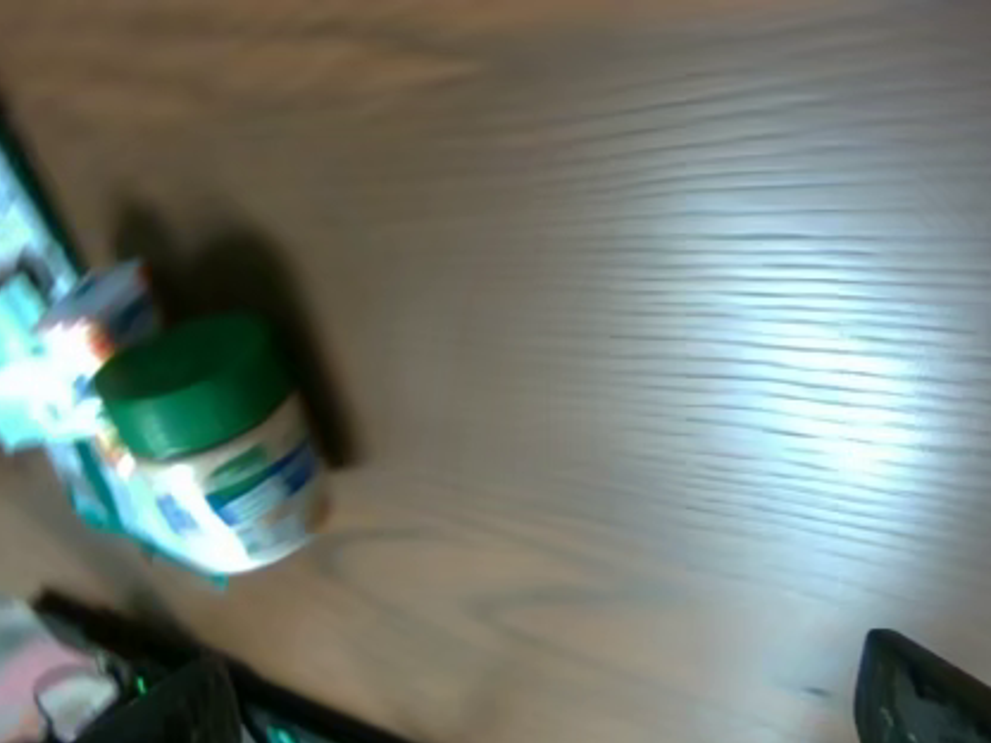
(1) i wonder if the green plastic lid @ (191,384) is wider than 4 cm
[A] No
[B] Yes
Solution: [B] Yes
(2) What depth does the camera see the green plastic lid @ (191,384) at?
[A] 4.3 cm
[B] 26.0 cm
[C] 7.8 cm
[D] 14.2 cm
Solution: [B] 26.0 cm
